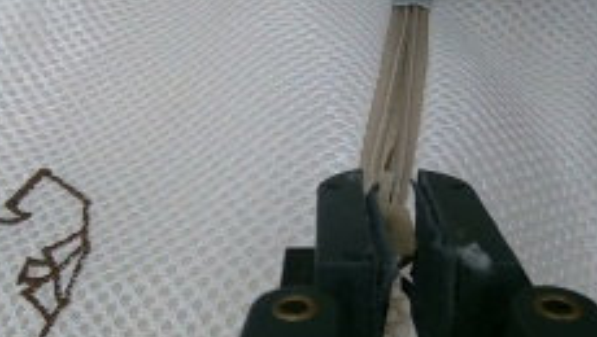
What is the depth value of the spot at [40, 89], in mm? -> 184 mm.
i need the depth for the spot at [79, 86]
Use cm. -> 18.6 cm.
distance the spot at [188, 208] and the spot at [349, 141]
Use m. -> 0.051 m.
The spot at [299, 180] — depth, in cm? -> 16.4 cm.
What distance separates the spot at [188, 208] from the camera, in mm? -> 164 mm.
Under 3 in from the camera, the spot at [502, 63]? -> No.
